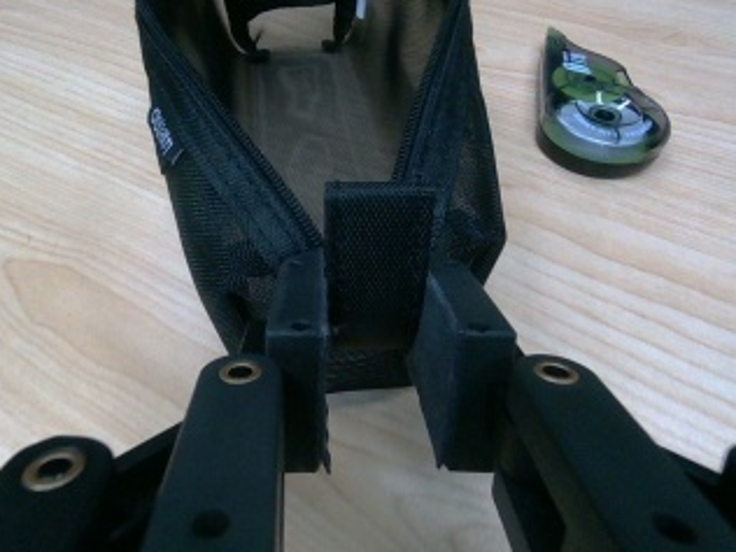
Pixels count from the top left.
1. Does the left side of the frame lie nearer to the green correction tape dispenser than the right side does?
no
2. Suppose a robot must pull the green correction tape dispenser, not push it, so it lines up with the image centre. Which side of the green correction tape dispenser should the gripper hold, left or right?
left
